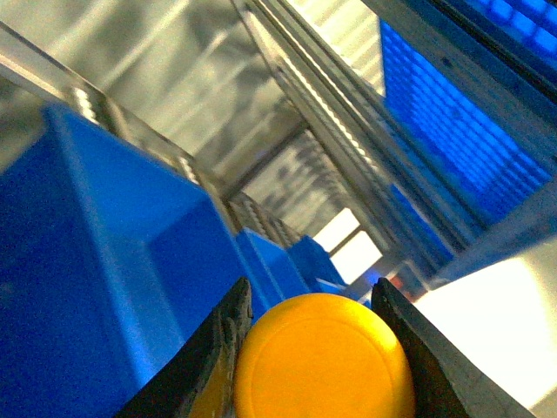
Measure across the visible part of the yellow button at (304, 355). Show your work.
Actual span ≈ 3.6 cm
Edge pixels: (239, 355), (405, 355)
Span in pixels = 405 - 239 = 166 px
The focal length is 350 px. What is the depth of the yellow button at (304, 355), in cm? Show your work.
Distance = focal length * actual span / span in pixels = 350 * 3.6 / 166 = 7.6 cm
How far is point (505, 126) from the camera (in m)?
0.302
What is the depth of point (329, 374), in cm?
7.2
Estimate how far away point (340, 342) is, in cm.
7.3
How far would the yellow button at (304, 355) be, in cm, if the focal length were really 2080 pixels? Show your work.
Distance = focal length * actual span / span in pixels = 2080 * 3.6 / 166 = 45.1 cm
